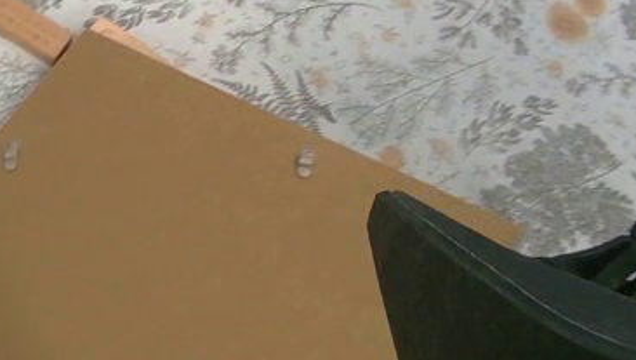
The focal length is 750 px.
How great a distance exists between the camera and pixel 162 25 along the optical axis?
1.773 ft

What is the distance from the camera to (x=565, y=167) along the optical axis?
641 millimetres

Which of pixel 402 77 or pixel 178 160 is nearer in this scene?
pixel 178 160

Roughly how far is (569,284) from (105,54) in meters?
0.437

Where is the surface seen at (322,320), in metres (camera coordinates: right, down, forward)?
(0.000, 0.080, 0.448)

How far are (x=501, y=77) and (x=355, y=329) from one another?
29.0 centimetres

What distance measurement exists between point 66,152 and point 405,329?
1.175 feet

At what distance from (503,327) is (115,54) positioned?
1.433ft

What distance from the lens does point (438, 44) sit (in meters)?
0.634

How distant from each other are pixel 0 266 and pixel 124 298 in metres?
0.073

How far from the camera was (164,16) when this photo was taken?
1.785ft

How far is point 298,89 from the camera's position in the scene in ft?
1.863

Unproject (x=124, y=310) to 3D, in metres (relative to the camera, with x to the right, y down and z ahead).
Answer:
(-0.110, 0.074, 0.420)

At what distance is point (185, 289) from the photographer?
435 millimetres

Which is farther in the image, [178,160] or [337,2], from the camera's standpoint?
[337,2]

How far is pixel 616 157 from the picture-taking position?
0.664 m

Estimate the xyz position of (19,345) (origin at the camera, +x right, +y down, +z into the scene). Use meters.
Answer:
(-0.163, 0.091, 0.396)

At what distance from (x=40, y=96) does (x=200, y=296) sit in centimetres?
16.7

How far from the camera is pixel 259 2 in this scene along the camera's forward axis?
581 millimetres

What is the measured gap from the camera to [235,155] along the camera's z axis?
47.7 centimetres
